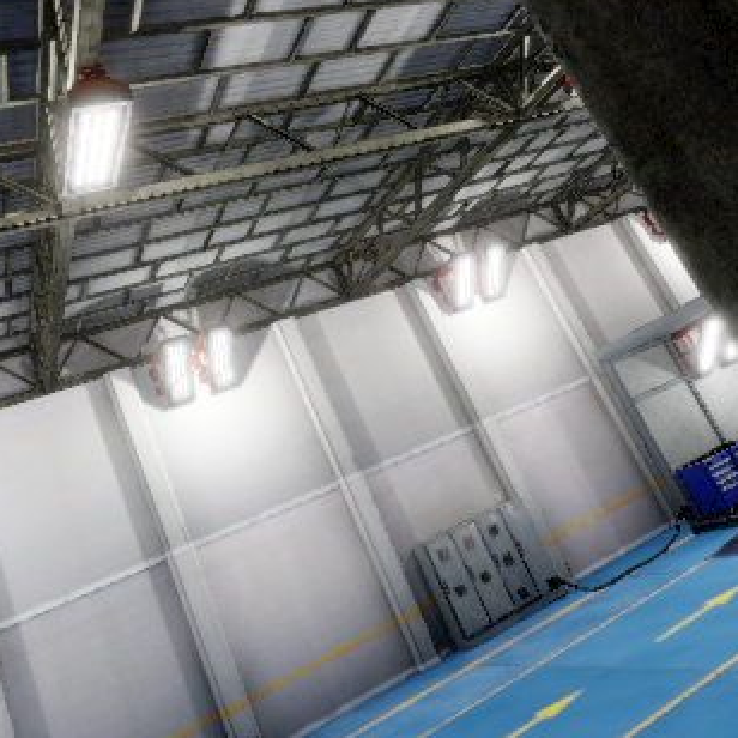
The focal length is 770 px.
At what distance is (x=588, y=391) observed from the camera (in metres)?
21.2

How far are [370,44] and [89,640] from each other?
1173 centimetres

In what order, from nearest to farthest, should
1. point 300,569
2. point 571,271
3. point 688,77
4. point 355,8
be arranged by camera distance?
point 688,77, point 355,8, point 300,569, point 571,271

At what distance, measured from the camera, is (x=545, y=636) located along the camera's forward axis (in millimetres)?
15534

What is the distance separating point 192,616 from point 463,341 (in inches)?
371

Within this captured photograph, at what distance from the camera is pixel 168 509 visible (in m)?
15.6

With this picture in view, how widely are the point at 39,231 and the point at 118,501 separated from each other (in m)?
6.52

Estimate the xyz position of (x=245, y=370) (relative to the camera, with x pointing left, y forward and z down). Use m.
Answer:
(2.90, 17.47, -0.04)

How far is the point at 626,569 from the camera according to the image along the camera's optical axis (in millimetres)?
18209

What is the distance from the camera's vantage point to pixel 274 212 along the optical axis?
577 inches

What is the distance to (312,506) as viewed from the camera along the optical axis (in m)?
17.1

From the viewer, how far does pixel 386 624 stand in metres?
17.0

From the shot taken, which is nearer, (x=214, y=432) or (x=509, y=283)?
(x=214, y=432)

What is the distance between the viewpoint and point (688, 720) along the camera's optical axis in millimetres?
9525

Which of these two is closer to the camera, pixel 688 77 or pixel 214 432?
pixel 688 77

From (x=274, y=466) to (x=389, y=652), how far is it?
4453 millimetres

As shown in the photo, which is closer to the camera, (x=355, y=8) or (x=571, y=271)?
(x=355, y=8)

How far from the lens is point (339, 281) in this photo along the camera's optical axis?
19290 millimetres

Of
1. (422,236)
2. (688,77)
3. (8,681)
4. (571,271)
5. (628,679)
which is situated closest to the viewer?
(688,77)

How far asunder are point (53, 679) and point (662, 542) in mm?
13607

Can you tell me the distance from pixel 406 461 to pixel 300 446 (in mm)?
2583

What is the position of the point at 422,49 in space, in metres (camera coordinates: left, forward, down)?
(-0.79, 11.31, -4.89)

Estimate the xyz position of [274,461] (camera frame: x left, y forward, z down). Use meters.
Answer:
(2.17, 17.09, 1.95)
